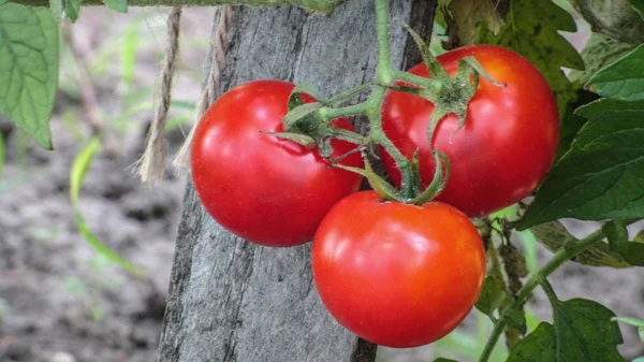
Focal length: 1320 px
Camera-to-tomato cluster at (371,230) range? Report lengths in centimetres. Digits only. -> 46.2
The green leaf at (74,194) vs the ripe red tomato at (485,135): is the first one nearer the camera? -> no
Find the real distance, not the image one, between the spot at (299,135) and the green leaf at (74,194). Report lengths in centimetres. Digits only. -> 45.5
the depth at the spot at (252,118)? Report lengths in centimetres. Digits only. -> 49.3
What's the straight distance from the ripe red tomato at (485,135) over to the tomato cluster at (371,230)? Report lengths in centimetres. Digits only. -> 5.7
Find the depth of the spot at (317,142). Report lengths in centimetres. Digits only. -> 48.6
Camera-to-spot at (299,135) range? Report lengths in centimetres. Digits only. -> 48.3
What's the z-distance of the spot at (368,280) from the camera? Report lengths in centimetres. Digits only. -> 45.9
